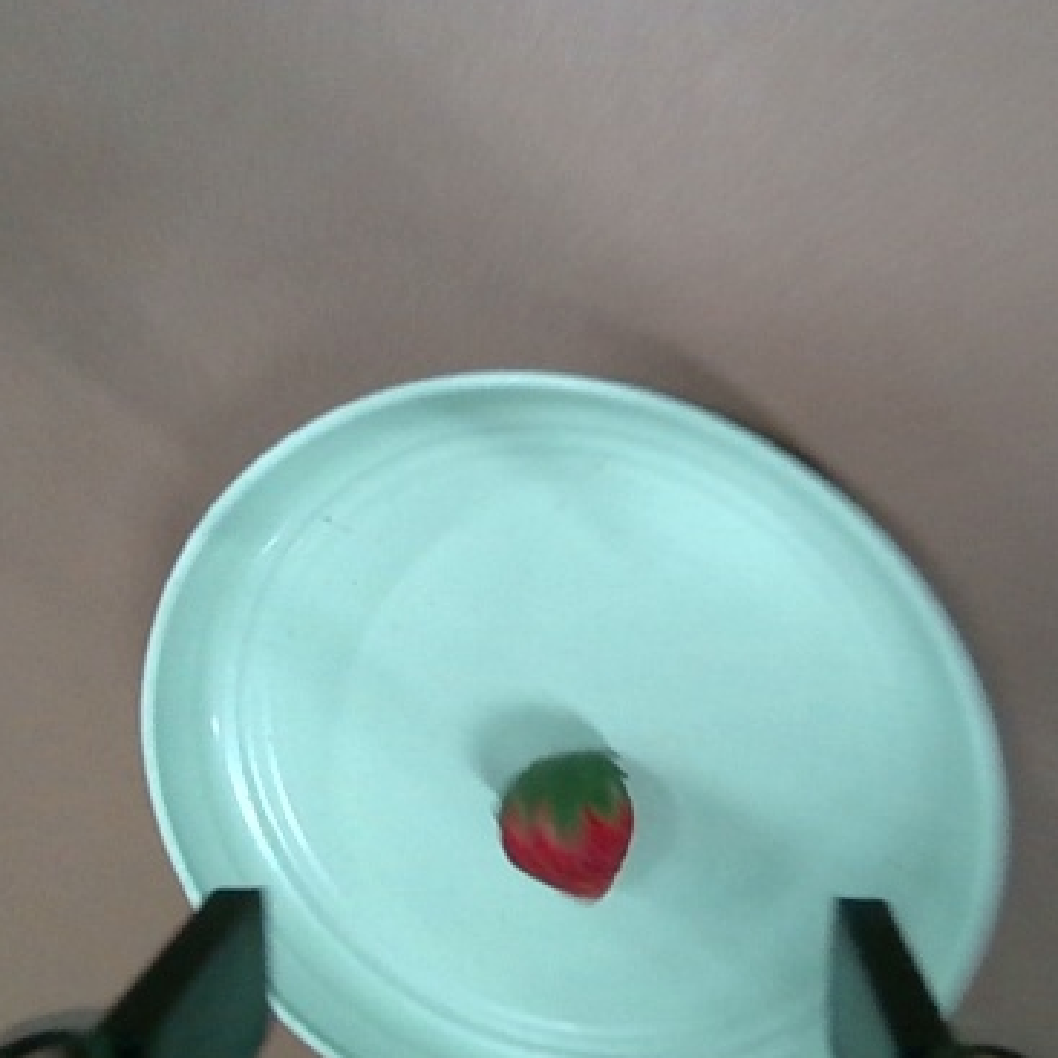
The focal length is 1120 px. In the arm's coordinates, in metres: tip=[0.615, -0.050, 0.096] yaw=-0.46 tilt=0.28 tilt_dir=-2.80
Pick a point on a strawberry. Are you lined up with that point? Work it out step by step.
Strawberry: pixel (563, 814)
Spot straight below the gripper: (659, 702)
Gap right in the picture ≈ -0.020 m
Gap up in the picture ≈ -0.021 m
Picture right, in the arm's axes = (cos(yaw), sin(yaw)) = (cos(-0.46), sin(-0.46)) = (0.896, -0.444)
Picture up, in the arm's axes = (-sin(yaw), cos(yaw)) = (0.444, 0.896)
Move = gap right * picture right + gap up * picture up = -0.020 * (0.896, -0.444) + (-0.021) * (0.444, 0.896) = (-0.027, -0.010) m
Target = tip + move = (0.615, -0.050) + (-0.027, -0.010) = (0.588, -0.060) m
Length of the move = sqrt((-0.027)^2 + (-0.010)^2) = 0.029 m
Lined up (within 0.02 m)? 0.029 >= 0.02, so no
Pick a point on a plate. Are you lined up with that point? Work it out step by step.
Plate: pixel (479, 575)
Spot straight below the gripper: (659, 702)
Gap right in the picture ≈ -0.041 m
Gap up in the picture ≈ 0.030 m
Picture right, in the arm's axes = (cos(yaw), sin(yaw)) = (cos(-0.46), sin(-0.46)) = (0.896, -0.444)
Picture up, in the arm's axes = (-sin(yaw), cos(yaw)) = (0.444, 0.896)
Move = gap right * picture right + gap up * picture up = -0.041 * (0.896, -0.444) + 0.030 * (0.444, 0.896) = (-0.023, 0.045) m
Target = tip + move = (0.615, -0.050) + (-0.023, 0.045) = (0.592, -0.005) m
Length of the move = sqrt((-0.023)^2 + 0.045^2) = 0.051 m
Lined up (within 0.02 m)? 0.051 >= 0.02, so no
